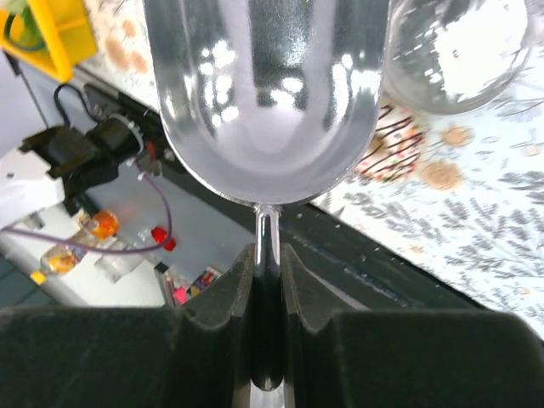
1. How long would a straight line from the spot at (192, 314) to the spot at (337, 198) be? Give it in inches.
About 12 in.
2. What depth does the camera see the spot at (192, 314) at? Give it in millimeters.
About 73 mm.
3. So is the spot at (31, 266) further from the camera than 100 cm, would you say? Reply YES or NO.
YES.
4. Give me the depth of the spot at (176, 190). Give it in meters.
About 0.57 m.
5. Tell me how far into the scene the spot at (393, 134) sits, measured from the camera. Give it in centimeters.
About 24 cm.
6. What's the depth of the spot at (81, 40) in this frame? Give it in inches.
About 16 in.
